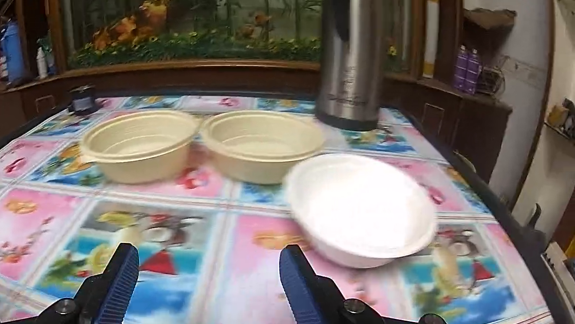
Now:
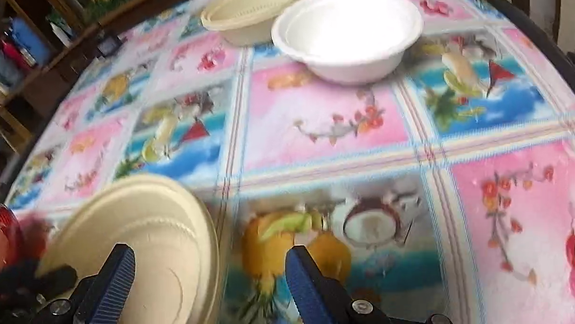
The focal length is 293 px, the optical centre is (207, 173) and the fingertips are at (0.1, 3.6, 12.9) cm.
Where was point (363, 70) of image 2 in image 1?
[364, 260]
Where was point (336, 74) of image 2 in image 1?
[334, 253]
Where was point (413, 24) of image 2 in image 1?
[426, 225]
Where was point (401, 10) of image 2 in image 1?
[415, 202]
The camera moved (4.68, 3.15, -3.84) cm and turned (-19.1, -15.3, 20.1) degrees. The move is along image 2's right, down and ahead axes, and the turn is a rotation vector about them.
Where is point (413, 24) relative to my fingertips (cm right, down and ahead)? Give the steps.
Same point in image 1: (426, 225)
Lens distortion: large, but it has little effect on this depth
Without the rotation = (426, 225) rotated by (19.1, 15.3, -20.1) degrees = (586, 3)
Parallax in x = 586 - 413 = 173 px
Pixels from centre = 586 - 207 = 379 px
Depth = (focal length * move right - pixels from centre * move ahead) / parallax = (293 * 4.68 - 379 * (-3.84)) / 173 = (1371.24 - (-1455.36)) / 173 = 2826.6 / 173 = 16.3 cm
Right of the camera: about 16.1 cm
Down from the camera: about -11.5 cm
Offset = (right, down, depth) - fingertips = (16.1, -11.5, 16.3) - (0.1, 3.6, 12.9) = (16.0, -15.1, 3.4) cm
Between the fingers? no
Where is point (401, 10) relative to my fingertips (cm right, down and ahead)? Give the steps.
Same point in image 1: (415, 202)
Lens distortion: large, but it has little effect on this depth
Without the rotation = (415, 202) rotated by (19.1, 15.3, -20.1) degrees = (565, -23)
Parallax in x = 565 - 401 = 164 px
Pixels from centre = 565 - 207 = 358 px
Depth = (focal length * move right - pixels from centre * move ahead) / parallax = (293 * 4.68 - 358 * (-3.84)) / 164 = (1371.24 - (-1374.72)) / 164 = 2745.96 / 164 = 16.7 cm
Right of the camera: about 15.5 cm
Down from the camera: about -13.0 cm
Offset = (right, down, depth) - fingertips = (15.5, -13.0, 16.7) - (0.1, 3.6, 12.9) = (15.4, -16.6, 3.8) cm
Between the fingers? no
